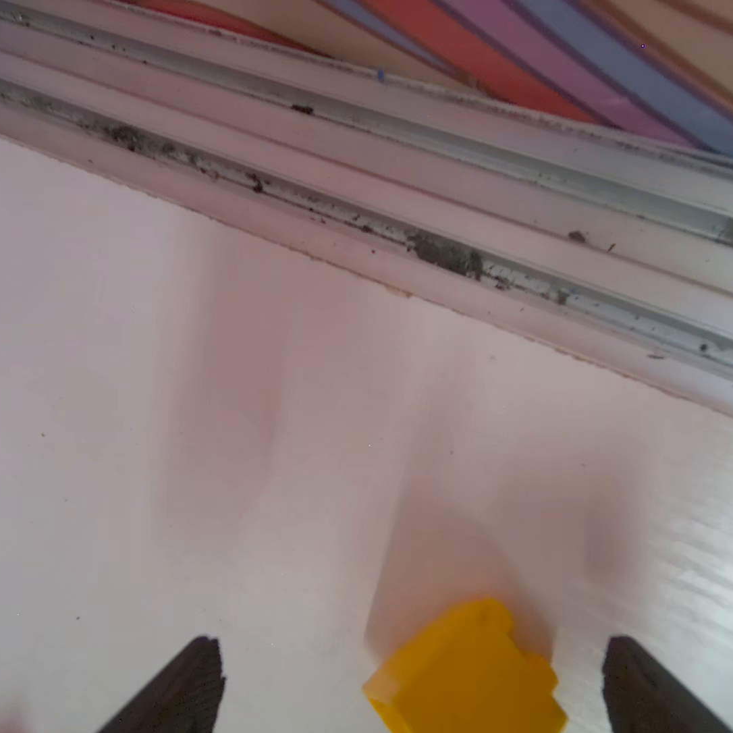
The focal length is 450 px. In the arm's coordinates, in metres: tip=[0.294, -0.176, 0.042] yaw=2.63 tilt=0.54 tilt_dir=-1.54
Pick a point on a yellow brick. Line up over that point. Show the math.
Yellow brick: pixel (468, 700)
Where the gripper would land: (434, 600)
Gap right in the picture ≈ 0.013 m
Gap up in the picture ≈ -0.010 m
Picture right, in the arm's axes = (cos(yaw), sin(yaw)) = (cos(2.63), sin(2.63)) = (-0.872, 0.490)
Picture up, in the arm's axes = (-sin(yaw), cos(yaw)) = (-0.490, -0.872)
Move = gap right · picture right + gap up · picture up = 0.013 · (-0.872, 0.490) + (-0.010) · (-0.490, -0.872) = (-0.006, 0.015) m
Target = tip + move = (0.294, -0.176) + (-0.006, 0.015) = (0.288, -0.161) m
Distance to move = √((-0.006)² + 0.015²) = 0.016 m
Lined up before moving (within 0.02 m)? 0.016 < 0.02, so yes
